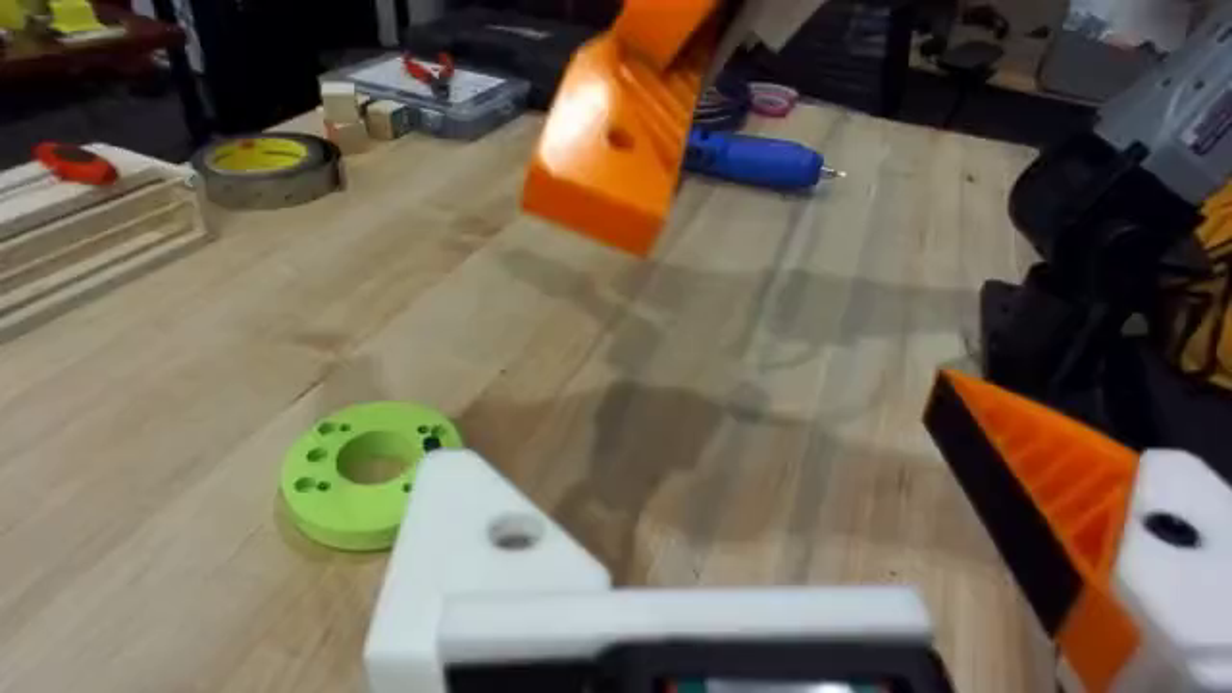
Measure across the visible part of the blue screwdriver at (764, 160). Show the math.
True span ≈ 4.3 cm
Edges: (761, 184), (768, 139)
Span in pixels = sqrt((768 - 761)^2 + (184 - 139)^2) = 46 px
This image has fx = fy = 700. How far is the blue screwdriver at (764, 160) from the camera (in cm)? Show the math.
Distance = focal length * true span / span in pixels = 700 * 4.3 / 46 = 65.4 cm
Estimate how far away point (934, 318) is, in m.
0.53
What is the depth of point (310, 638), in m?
0.29
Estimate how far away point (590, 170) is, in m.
0.18
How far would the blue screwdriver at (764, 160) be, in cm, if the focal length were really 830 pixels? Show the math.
Distance = focal length * true span / span in pixels = 830 * 4.3 / 46 = 77.6 cm
